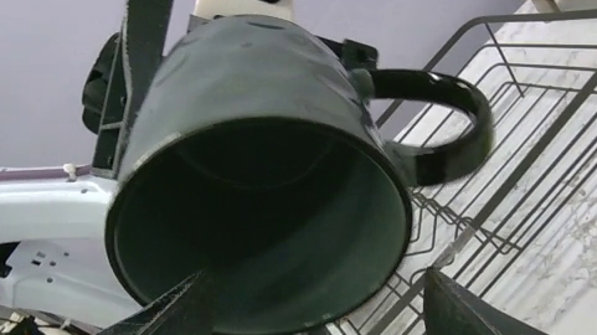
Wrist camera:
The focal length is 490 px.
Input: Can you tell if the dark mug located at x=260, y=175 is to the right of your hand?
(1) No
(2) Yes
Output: 1
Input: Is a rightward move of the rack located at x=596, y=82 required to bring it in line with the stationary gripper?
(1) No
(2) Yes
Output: 1
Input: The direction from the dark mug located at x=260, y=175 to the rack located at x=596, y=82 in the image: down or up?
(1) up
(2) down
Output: 1
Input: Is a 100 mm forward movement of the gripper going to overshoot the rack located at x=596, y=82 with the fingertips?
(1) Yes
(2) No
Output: 2
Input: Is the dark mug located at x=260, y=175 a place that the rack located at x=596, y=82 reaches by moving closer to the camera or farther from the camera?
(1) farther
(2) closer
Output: 2
